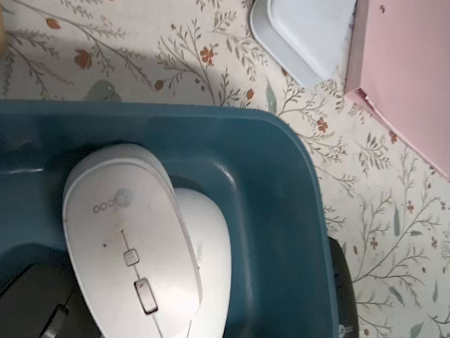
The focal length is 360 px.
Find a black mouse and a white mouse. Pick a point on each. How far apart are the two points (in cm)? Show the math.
Black mouse: pixel (39, 318), depth ≈ 16.4 cm
White mouse: pixel (127, 240), depth ≈ 16.7 cm
Gap in the image plane ≈ 5.2 cm
Depth gap = 16.7 - 16.4 = 0.3 cm
Distance = sqrt(gap in the image plane^2 + depth gap^2) = sqrt(5.2^2 + 0.3^2) = 5.2 cm
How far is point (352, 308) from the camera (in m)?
0.282
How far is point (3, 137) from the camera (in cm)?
15.1
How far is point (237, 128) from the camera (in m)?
0.207
